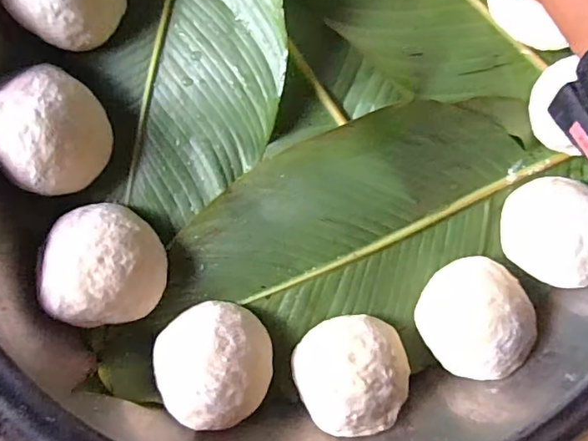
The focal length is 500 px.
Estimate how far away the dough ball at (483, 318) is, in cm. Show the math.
Endpoints: (477, 255), (477, 381)
True size: about 10.7 cm
Size in the image = 381 - 255 = 126 px
Depth = focal length * true size / size in the image = 500 * 10.7 / 126 = 42.5 cm
